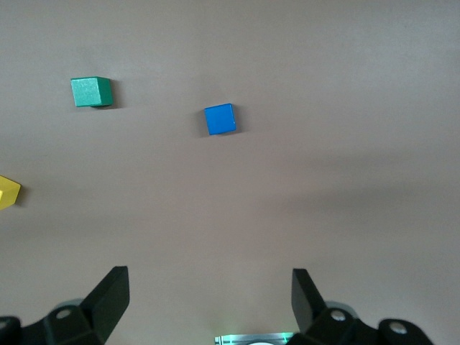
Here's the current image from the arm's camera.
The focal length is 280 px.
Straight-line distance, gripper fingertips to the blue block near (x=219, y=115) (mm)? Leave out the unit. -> 363
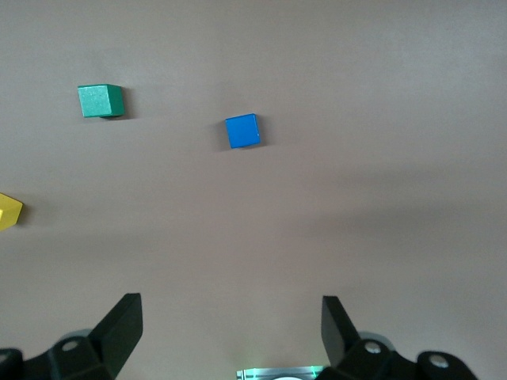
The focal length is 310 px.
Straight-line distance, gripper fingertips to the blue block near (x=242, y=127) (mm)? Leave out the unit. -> 363
